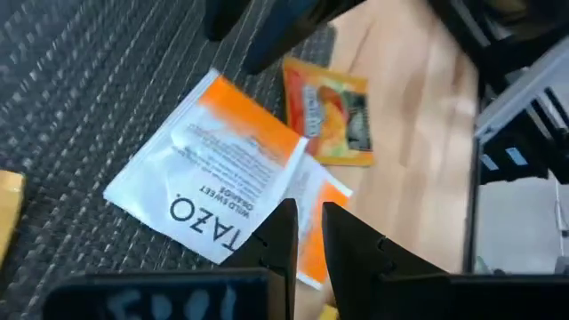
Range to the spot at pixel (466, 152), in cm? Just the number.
30.1
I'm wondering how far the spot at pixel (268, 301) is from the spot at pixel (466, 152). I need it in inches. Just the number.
12.9
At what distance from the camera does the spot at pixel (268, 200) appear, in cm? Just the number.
14.9
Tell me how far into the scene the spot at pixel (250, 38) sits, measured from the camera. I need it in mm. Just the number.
170
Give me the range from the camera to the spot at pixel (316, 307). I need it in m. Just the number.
0.155
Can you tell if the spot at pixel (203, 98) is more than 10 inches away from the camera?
No.
